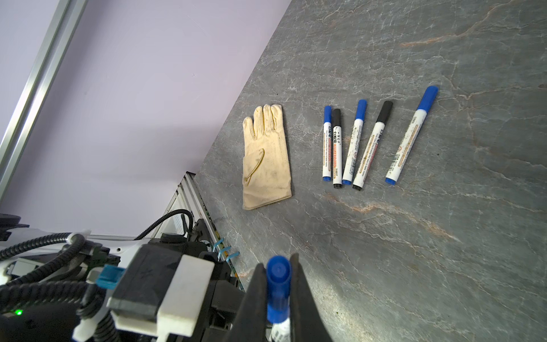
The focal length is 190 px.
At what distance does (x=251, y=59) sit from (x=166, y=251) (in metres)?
0.620

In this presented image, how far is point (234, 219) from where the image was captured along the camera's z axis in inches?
18.13

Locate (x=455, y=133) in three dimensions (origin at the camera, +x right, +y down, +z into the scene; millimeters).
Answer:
(224, -36, 241)

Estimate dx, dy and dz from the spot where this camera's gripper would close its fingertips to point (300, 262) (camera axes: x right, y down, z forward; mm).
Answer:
(41, 103, 227)

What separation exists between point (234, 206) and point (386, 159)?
1.125 ft

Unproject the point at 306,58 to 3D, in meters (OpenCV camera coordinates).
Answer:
(0.072, -0.239, 0.460)

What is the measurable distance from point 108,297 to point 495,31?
0.466 m

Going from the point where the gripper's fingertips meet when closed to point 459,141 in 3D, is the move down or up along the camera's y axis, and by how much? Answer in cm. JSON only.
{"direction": "up", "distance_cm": 7.7}

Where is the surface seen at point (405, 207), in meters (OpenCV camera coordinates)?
(0.169, 0.053, 0.252)

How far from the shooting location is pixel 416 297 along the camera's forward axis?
221 millimetres

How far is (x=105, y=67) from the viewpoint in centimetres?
45.5

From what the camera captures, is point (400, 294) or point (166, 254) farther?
point (400, 294)

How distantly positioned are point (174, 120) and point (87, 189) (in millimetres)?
308

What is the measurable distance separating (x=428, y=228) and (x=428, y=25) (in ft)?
0.949

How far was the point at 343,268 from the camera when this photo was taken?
10.96 inches

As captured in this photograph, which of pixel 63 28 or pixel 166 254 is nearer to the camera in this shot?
pixel 166 254

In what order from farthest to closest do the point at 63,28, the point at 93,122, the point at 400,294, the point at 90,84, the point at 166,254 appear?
the point at 93,122 > the point at 90,84 > the point at 63,28 > the point at 400,294 > the point at 166,254

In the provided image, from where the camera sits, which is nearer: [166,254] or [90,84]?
[166,254]

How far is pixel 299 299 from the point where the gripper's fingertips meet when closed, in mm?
28

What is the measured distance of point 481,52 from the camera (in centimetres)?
24.6

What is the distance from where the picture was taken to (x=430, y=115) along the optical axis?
0.866 feet

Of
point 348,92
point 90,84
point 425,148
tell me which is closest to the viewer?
point 425,148

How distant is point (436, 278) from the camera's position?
0.215 m

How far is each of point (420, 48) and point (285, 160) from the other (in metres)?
0.278

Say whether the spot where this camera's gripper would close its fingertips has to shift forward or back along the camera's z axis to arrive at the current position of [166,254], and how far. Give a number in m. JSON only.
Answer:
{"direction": "forward", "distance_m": 0.020}

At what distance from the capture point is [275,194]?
390mm

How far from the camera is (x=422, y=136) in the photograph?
26.3 cm
